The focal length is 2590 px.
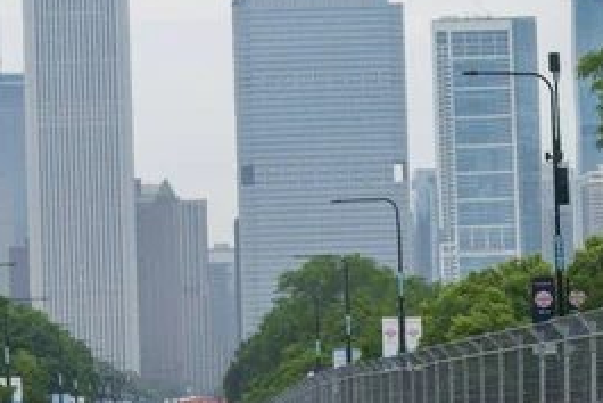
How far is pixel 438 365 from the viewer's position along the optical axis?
52.2 m

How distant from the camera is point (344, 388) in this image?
77.1 metres

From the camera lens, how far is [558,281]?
60.8 m

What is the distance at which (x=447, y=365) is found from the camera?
5104 cm

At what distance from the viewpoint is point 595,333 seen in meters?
37.9

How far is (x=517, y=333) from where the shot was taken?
142 ft

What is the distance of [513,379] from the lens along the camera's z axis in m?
44.2

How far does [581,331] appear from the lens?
128 feet
